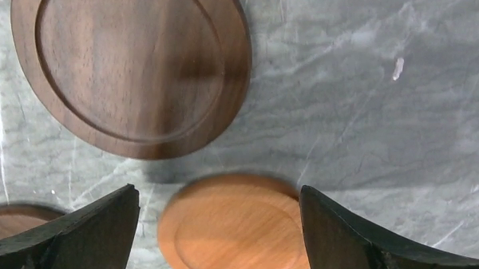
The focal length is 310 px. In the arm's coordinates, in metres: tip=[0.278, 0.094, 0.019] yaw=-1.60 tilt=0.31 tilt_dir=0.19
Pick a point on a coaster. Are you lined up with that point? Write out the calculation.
Coaster: at (2, 222)
Spot straight below the gripper: (218, 190)
Offset right in the picture ≈ -0.120 m
Offset up in the picture ≈ -0.029 m
Picture right, in the arm's axes = (cos(yaw), sin(yaw)) = (cos(-1.60), sin(-1.60)) = (-0.029, -1.000)
Picture up, in the arm's axes = (-sin(yaw), cos(yaw)) = (1.000, -0.029)
Move = offset right × picture right + offset up × picture up = -0.120 × (-0.029, -1.000) + (-0.029) × (1.000, -0.029) = (-0.026, 0.121) m
Goal = tip + move = (0.278, 0.094) + (-0.026, 0.121) = (0.252, 0.215) m
Length of the move = √((-0.026)² + 0.121²) = 0.124 m
Lined up (within 0.02 m)? 0.124 ≥ 0.02, so no
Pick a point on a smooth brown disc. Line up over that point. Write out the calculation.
Smooth brown disc: at (136, 51)
Spot straight below the gripper: (218, 190)
Offset right in the picture ≈ -0.030 m
Offset up in the picture ≈ 0.065 m
Picture right, in the arm's axes = (cos(yaw), sin(yaw)) = (cos(-1.60), sin(-1.60)) = (-0.029, -1.000)
Picture up, in the arm's axes = (-sin(yaw), cos(yaw)) = (1.000, -0.029)
Move = offset right × picture right + offset up × picture up = -0.030 × (-0.029, -1.000) + 0.065 × (1.000, -0.029) = (0.066, 0.028) m
Goal = tip + move = (0.278, 0.094) + (0.066, 0.028) = (0.344, 0.122) m
Length of the move = √(0.066² + 0.028²) = 0.072 m
Lined up before moving (within 0.02 m)? 0.072 ≥ 0.02, so no
